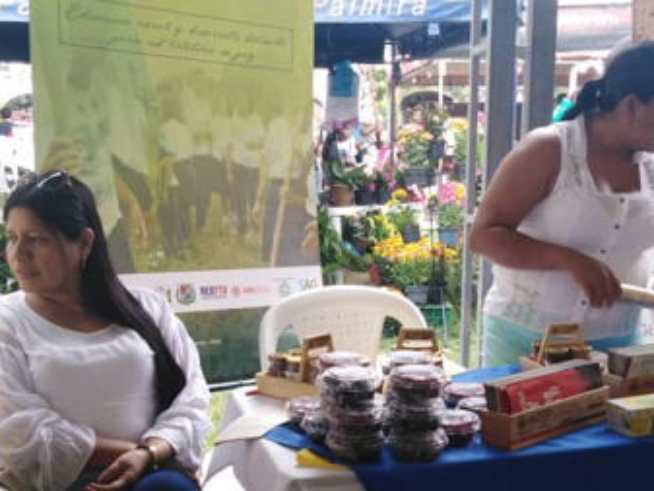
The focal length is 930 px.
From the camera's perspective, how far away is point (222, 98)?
2.82 m

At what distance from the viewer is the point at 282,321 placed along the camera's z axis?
243 cm

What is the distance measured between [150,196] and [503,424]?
1.55 meters

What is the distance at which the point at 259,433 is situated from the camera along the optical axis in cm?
169

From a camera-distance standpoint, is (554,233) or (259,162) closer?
(554,233)

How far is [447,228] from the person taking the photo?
675cm

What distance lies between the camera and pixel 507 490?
1.46m

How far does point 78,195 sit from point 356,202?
5.45 meters

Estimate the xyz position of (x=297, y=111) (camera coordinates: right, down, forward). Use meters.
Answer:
(-0.09, -0.41, 2.97)

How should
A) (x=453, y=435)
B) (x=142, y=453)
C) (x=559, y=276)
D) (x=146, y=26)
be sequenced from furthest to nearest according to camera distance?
(x=146, y=26)
(x=559, y=276)
(x=142, y=453)
(x=453, y=435)

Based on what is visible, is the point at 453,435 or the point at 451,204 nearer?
the point at 453,435

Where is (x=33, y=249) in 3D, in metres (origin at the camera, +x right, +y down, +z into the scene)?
(-0.60, 0.01, 1.96)

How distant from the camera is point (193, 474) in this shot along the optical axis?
1.99 m

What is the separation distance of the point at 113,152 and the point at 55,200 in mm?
740

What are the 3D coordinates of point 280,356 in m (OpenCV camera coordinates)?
(-0.10, 0.24, 1.97)

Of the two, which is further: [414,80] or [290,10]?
[414,80]

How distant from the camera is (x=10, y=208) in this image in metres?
1.95

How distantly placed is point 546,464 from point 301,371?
0.61 metres

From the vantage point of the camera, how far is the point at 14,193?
6.37 feet

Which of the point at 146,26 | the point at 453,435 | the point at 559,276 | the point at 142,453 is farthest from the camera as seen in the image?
the point at 146,26

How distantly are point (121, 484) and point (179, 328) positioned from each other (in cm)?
43

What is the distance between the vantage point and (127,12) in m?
2.64

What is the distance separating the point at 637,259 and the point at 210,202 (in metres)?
1.26
